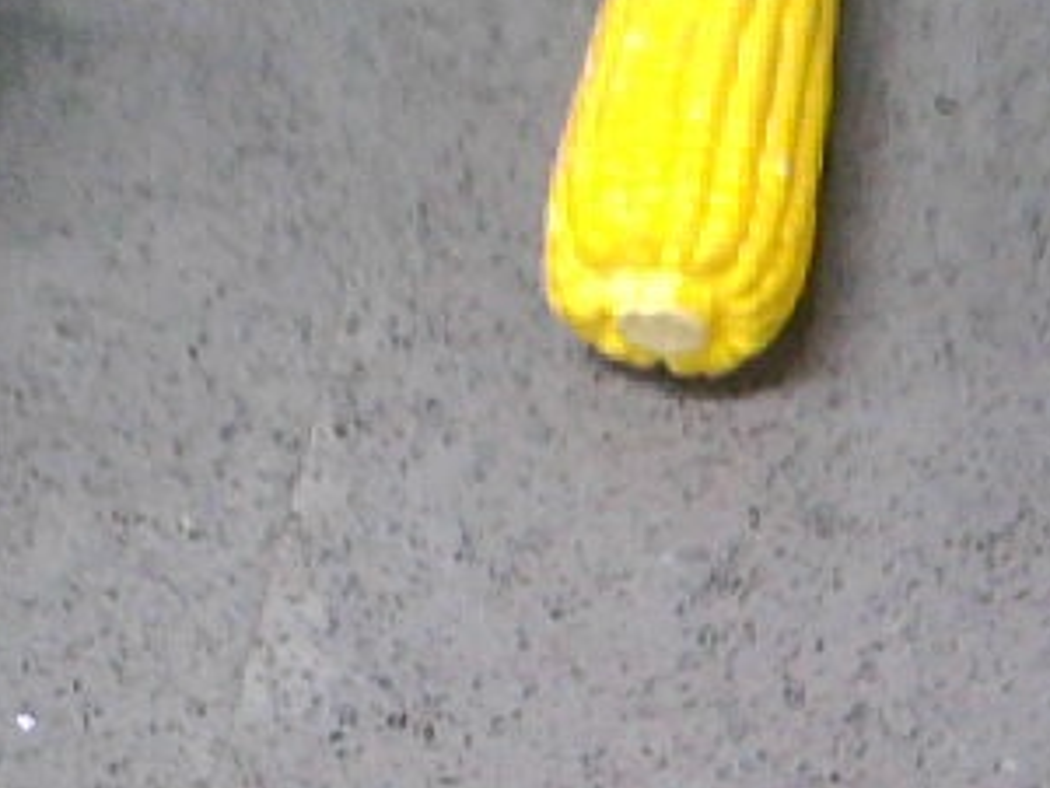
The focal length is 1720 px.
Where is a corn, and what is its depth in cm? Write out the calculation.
Location: (687, 173)
Edge pixels: (594, 45), (831, 72)
Span in the image = √((831 - 594)² + (72 - 45)²) = 239 px
True span ≈ 4.7 cm
Depth = focal length × true span / span in the image = 1720 × 4.7 / 239 = 33.8 cm
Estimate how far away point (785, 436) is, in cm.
33.3
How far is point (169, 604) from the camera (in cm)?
31.7
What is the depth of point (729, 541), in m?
0.32
